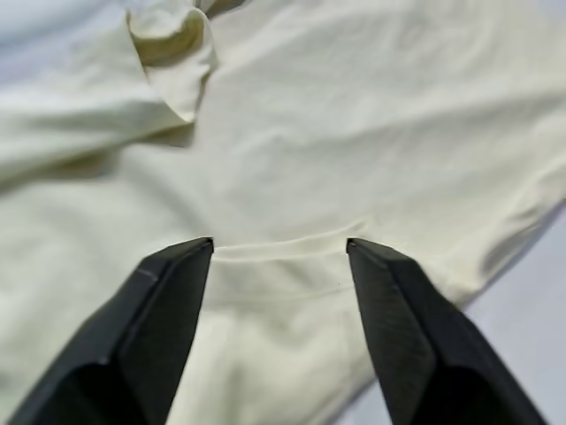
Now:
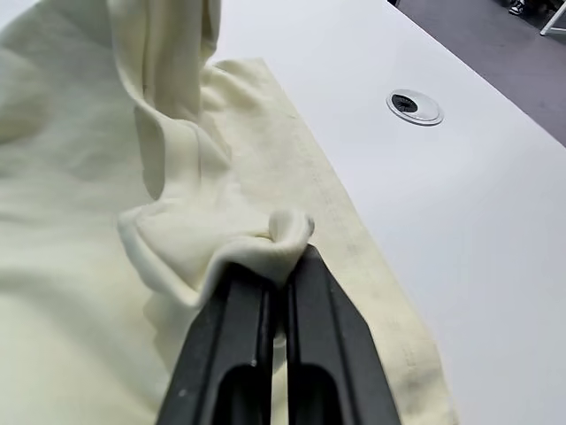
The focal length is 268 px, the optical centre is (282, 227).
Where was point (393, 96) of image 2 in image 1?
out of view
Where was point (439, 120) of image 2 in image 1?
out of view
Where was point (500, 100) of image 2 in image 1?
out of view
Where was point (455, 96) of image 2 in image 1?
out of view
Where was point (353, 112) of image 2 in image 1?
out of view
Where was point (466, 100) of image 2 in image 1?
out of view
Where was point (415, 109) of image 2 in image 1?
out of view
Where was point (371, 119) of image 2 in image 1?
out of view
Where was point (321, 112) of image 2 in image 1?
out of view
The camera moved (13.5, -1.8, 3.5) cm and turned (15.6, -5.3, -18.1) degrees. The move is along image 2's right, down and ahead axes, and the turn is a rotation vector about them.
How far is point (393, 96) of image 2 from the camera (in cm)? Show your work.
Match in image 1: out of view, so can't triangulate
Depth ≈ 27.8 cm
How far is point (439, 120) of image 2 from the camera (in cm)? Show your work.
Match in image 1: out of view, so can't triangulate
Depth ≈ 26.8 cm
